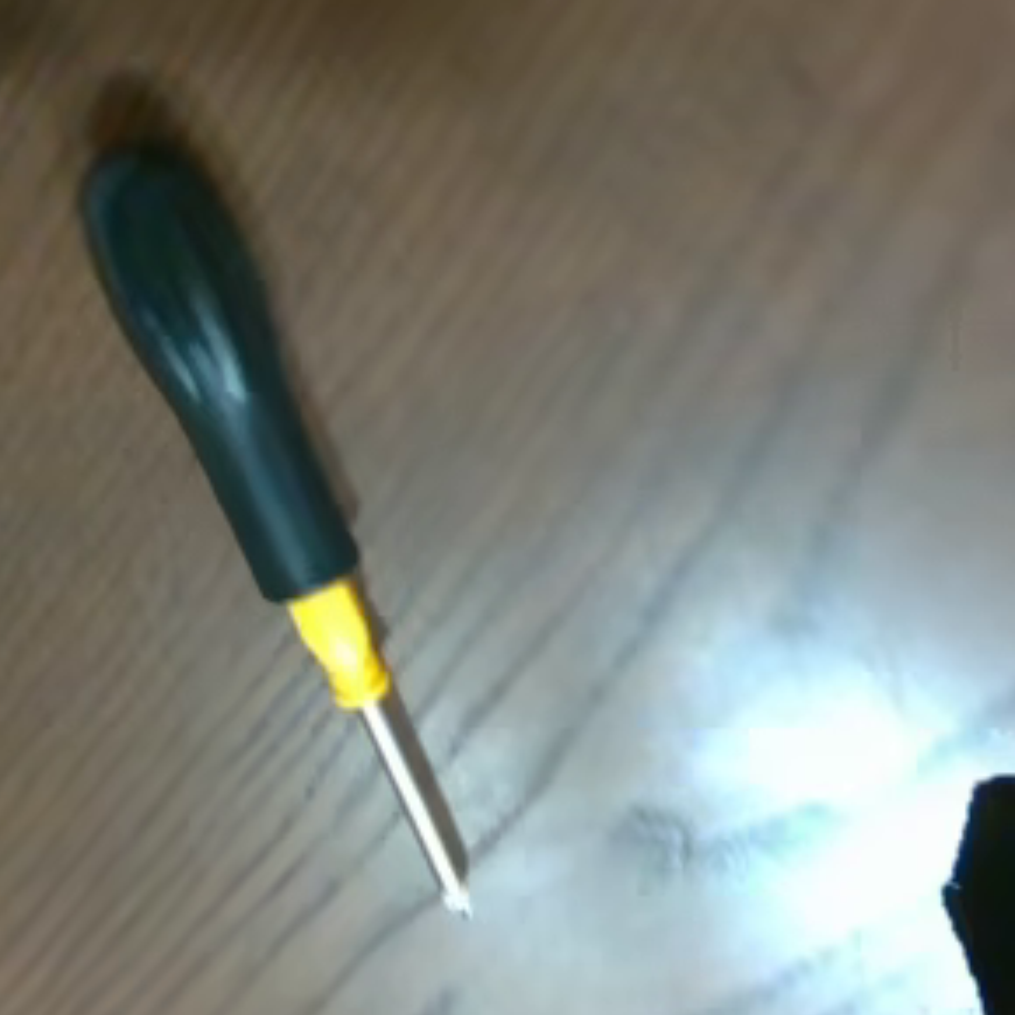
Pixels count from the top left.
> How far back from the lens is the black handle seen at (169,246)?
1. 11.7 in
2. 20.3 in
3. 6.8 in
3
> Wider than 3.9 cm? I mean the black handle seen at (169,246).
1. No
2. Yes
1
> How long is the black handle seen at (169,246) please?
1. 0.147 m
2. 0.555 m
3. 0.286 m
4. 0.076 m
4
